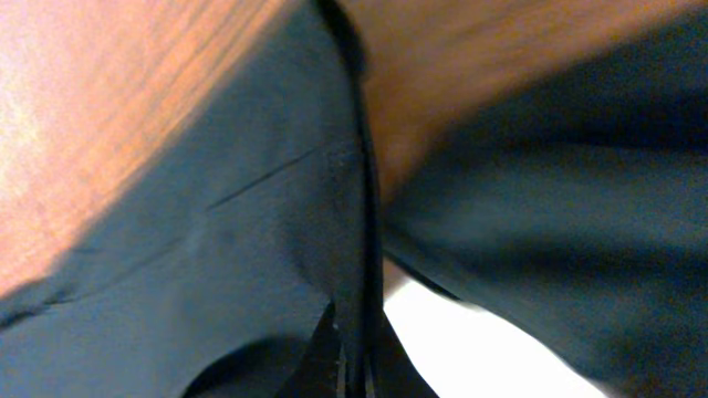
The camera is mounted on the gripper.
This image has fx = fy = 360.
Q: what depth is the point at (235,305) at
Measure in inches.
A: Roughly 7.1 inches.
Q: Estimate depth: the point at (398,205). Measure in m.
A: Estimated at 0.138 metres.
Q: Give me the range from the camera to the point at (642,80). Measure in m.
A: 0.103 metres or so.
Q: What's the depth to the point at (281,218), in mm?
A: Around 161 millimetres.
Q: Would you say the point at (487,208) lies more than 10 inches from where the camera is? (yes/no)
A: No.
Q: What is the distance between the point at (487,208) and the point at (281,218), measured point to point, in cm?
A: It's about 8.7 centimetres.
